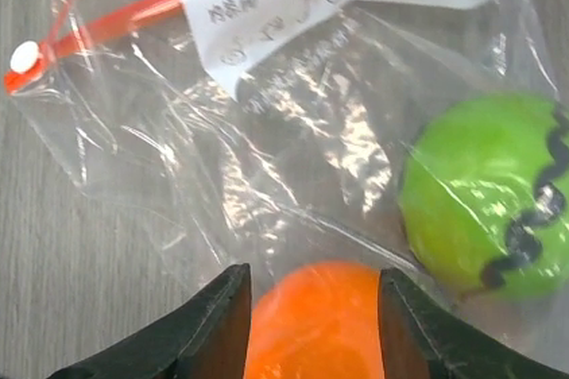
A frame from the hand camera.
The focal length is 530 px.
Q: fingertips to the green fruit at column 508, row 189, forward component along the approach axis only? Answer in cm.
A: Approximately 4.5 centimeters.
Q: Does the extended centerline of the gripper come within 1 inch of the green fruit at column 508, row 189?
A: no
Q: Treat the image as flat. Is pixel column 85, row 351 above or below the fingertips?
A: In the image, pixel column 85, row 351 is below the fingertips.
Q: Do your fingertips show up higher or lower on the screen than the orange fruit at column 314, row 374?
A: In the 2D image, the fingertips appear higher than the orange fruit at column 314, row 374.
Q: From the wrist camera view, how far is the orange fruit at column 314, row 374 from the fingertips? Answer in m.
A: Around 0.050 meters, I'd say.
